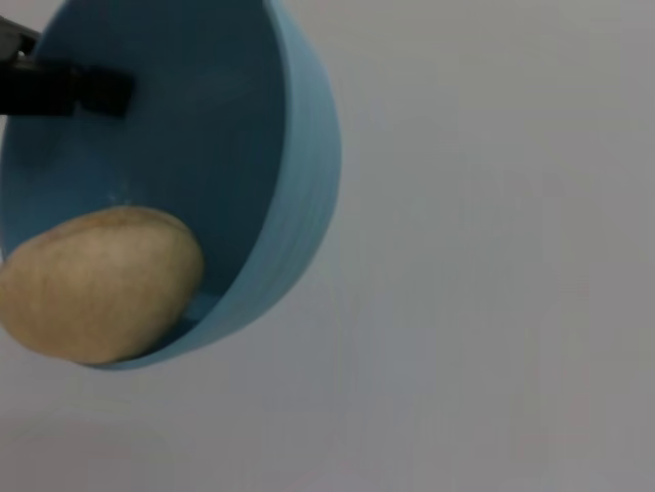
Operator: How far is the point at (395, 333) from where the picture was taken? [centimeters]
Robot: 45.5
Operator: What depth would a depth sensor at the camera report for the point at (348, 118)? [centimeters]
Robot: 47.1
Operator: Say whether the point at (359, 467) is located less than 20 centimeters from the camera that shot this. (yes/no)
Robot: no
